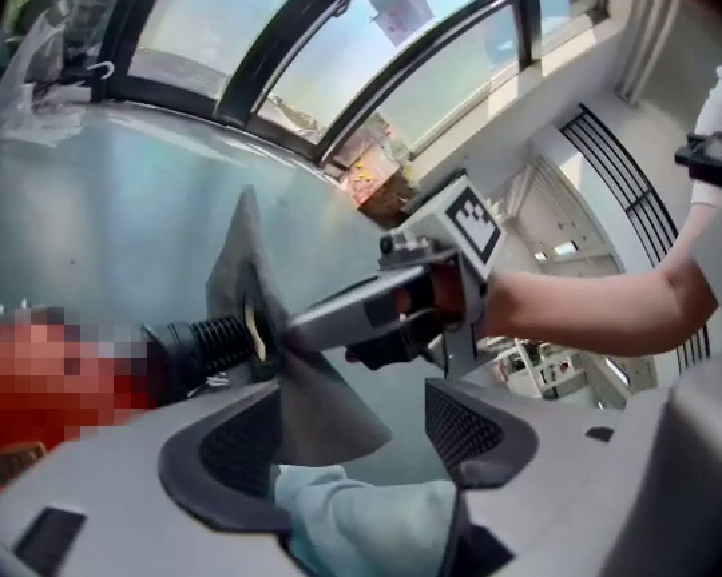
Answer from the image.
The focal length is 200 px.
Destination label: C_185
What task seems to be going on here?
Someone seems to be using hand-held grippers to work with a grey cloth or sheet next to a black ribbed part.
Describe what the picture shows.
A wide, tilted view from a gripper shows a pale blue item near its dark jaws, a grey sheet, a black ribbed part, and a person's arm with another gripper device, with large windows behind.
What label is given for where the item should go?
C_185
Who's closer to the camera, the spot at pixel (453, 258) or the spot at pixel (440, 178)?
The spot at pixel (453, 258)
Estimate the camera's range to the spot at pixel (484, 329). Give it in meters.
0.176 m
The spot at pixel (423, 155) is it farther from camera than the spot at pixel (381, 287)? Return a boolean.
True
Say which is nearer to the lens: the spot at pixel (395, 140) or the bag at (290, 377).
The bag at (290, 377)
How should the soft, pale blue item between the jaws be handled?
Close the jaws gently around it and lift it slowly so it doesn't slip or snag.
